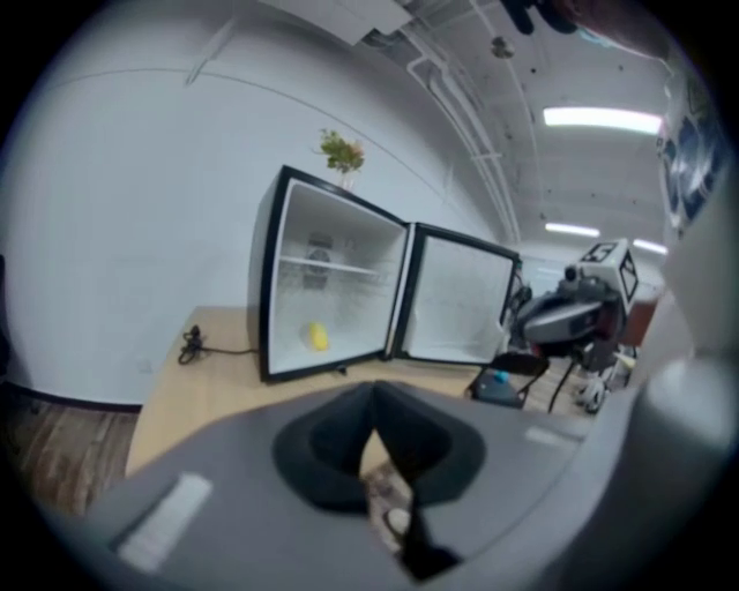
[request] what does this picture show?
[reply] it's a wide fisheye view from a gripper facing an open mini fridge on a table, with one small item inside.
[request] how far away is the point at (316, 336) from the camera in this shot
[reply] 48.4 cm
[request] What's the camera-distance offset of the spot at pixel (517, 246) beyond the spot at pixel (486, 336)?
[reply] 296.8 cm
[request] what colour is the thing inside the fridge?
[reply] it's yellow.
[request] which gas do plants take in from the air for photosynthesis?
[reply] carbon dioxide
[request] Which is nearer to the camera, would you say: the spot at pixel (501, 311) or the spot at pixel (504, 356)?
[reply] The spot at pixel (501, 311)
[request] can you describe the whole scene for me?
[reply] a small fridge sits open on a wooden table against a plain wall, with a leafy plant showing above it and a cable lying beside it. the gripper's jaws are in the foreground, and there's some robotic equipment off to the right. long bright lights and pipes run across the ceiling.
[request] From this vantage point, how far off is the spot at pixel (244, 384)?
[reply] 33.6 cm
